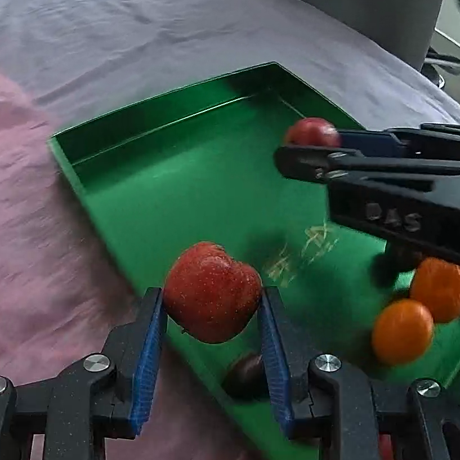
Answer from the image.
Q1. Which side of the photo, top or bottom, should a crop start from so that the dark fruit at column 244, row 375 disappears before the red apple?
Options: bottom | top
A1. bottom

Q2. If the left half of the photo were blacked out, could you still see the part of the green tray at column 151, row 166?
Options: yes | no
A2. no

